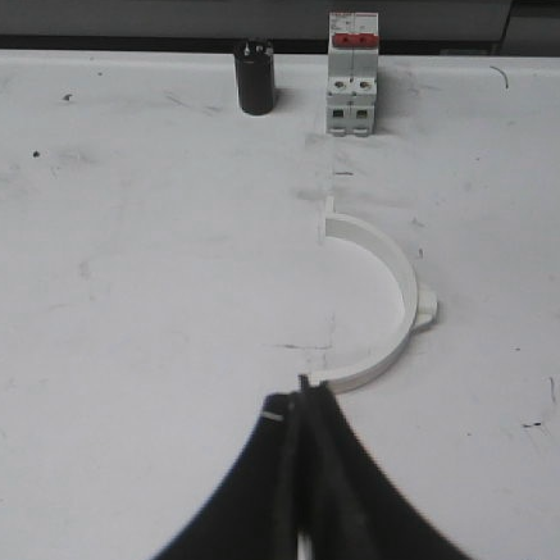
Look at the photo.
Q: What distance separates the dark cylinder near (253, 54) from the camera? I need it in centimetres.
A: The dark cylinder near (253, 54) sits about 46.0 cm away.
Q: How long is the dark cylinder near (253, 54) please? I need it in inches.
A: Estimated 2.2 in.
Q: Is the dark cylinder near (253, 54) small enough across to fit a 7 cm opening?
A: yep
